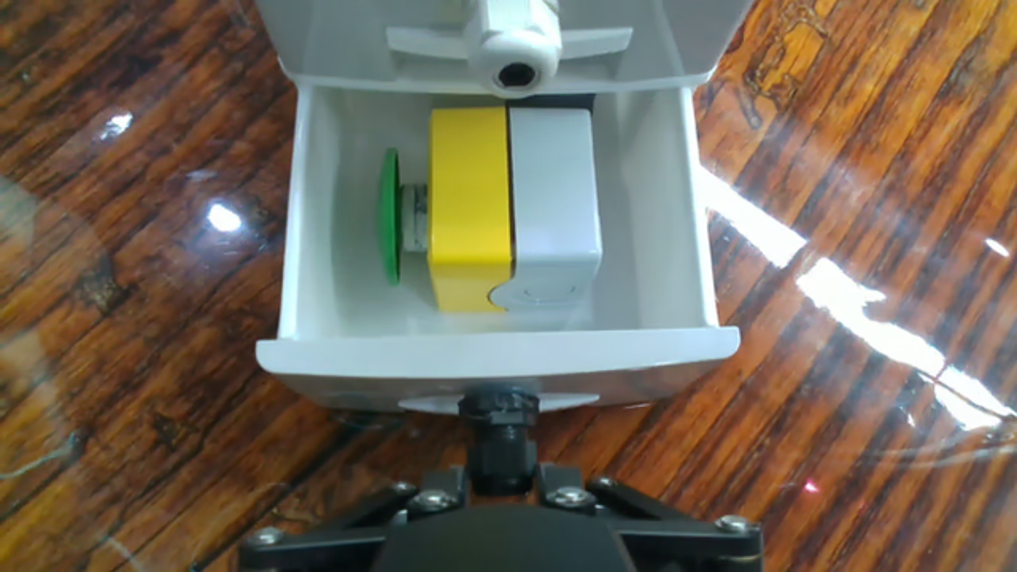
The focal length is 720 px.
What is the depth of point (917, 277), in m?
0.366
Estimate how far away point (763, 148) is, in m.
0.383
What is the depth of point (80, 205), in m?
0.349
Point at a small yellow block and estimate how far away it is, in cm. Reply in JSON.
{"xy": [467, 189], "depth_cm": 26.8}
